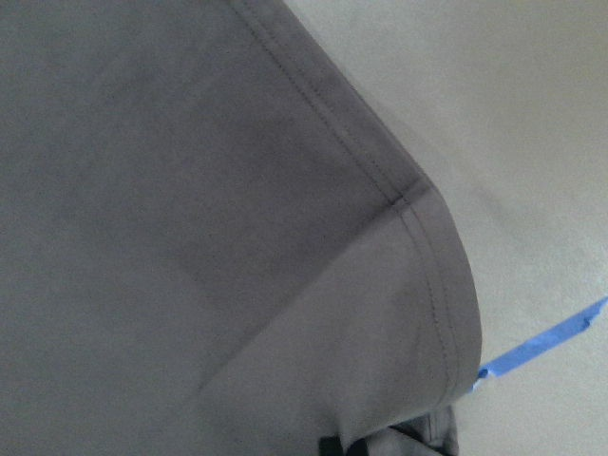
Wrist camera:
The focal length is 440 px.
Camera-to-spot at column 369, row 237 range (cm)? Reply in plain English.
21.7 centimeters.
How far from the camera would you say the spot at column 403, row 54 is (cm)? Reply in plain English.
The depth is 21.6 centimeters.
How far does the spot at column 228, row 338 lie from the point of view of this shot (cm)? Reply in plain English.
It's about 23.5 centimeters away.
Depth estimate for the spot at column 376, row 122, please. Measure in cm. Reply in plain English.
The spot at column 376, row 122 sits about 22.1 centimeters away.
